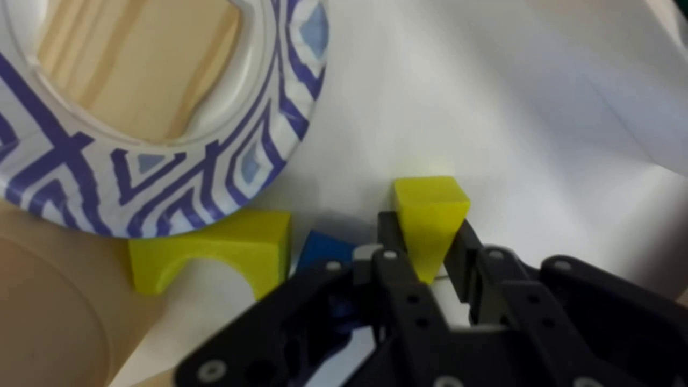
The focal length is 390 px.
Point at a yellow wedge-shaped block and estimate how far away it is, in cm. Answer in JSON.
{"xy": [433, 203], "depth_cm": 14.8}
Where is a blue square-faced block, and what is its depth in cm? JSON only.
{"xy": [323, 249], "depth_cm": 16.7}
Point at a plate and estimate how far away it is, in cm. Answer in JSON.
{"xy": [113, 186], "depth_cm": 14.9}
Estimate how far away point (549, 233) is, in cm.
18.1
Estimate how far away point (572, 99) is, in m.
0.160
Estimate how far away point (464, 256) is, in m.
0.136
